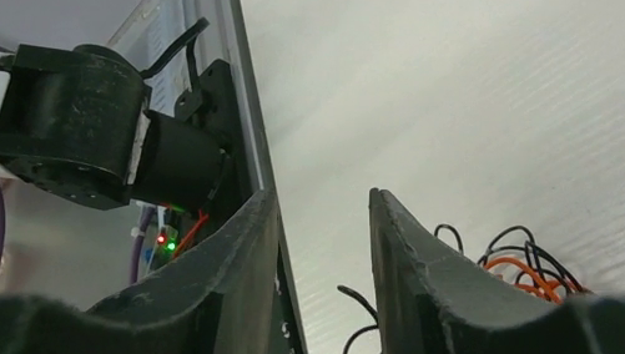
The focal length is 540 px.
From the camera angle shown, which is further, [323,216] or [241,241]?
[323,216]

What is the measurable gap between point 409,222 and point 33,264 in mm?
641

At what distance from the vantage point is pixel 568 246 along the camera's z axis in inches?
8.56

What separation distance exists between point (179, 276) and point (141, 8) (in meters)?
0.61

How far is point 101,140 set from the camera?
0.991ft

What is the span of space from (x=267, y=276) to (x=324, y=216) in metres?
0.20

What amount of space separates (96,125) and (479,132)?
0.21 meters

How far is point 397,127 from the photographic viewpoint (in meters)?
0.30

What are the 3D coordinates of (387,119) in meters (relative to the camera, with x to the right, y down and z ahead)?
(0.043, -0.033, 0.306)

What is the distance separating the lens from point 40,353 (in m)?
0.04

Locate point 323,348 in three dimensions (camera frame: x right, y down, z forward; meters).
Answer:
(0.006, 0.092, 0.297)

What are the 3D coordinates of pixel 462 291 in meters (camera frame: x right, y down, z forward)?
(0.022, 0.016, 0.079)

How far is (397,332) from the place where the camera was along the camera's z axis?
0.313 ft

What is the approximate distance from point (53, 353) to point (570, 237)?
0.22 meters

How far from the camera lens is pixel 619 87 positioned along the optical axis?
0.712ft

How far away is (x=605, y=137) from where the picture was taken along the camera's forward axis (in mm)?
217

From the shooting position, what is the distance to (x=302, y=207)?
1.110 feet

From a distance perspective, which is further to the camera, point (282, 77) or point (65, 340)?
point (282, 77)

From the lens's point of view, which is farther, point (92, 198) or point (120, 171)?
point (92, 198)

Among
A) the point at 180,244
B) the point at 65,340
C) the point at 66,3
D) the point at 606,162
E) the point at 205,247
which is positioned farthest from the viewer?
the point at 66,3

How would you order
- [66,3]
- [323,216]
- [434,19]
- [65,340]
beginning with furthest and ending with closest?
[66,3]
[323,216]
[434,19]
[65,340]

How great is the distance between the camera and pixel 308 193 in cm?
33.7

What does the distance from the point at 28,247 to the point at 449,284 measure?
0.70 metres
